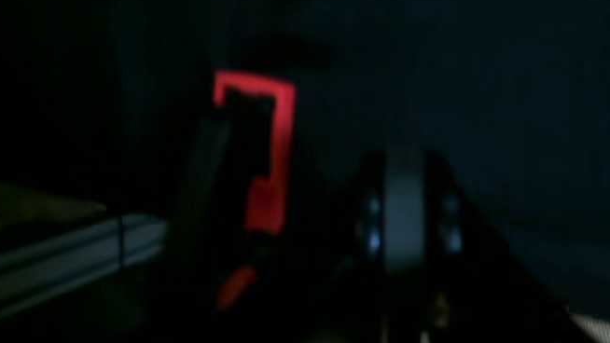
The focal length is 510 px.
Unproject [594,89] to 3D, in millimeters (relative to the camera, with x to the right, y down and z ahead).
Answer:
(84, -24, 136)

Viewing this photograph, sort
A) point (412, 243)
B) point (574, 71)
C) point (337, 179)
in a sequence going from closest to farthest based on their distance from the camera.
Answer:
point (412, 243)
point (574, 71)
point (337, 179)

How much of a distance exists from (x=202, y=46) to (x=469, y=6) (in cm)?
10.7

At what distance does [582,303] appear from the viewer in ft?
0.481

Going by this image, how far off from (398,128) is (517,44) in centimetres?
4.7

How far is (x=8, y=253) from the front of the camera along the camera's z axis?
58.0cm

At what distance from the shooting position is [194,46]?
21.5 centimetres

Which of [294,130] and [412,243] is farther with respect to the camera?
[294,130]

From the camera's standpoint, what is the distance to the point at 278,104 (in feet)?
0.618

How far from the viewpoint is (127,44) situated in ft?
0.770

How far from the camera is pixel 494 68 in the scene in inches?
5.95

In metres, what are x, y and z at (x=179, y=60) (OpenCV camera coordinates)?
(-0.049, -0.044, 0.221)

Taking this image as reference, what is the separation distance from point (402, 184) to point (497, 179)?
3.06 inches

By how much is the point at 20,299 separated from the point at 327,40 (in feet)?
1.739

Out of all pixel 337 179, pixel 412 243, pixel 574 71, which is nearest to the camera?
pixel 412 243

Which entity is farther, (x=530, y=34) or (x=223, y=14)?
(x=223, y=14)

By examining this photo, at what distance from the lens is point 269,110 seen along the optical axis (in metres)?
0.186

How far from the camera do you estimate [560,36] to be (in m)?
0.139

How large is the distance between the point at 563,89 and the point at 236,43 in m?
0.121

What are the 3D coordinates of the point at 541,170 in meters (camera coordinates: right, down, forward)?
(0.073, -0.001, 0.148)

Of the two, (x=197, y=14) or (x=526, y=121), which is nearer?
(x=526, y=121)

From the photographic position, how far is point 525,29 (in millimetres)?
144

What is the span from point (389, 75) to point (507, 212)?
6.0cm
